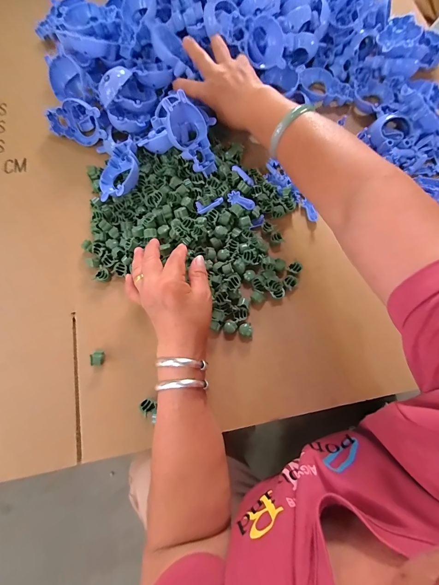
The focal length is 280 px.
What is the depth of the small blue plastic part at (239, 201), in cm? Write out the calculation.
Edge pixels: (228, 193), (253, 209)
Real span ≈ 4.1 cm
Span in the image = √((253 − 228)² + (209 − 193)²) = 30 px
Distance = focal length × real span / span in the image = 280 × 4.1 / 30 = 38.3 cm
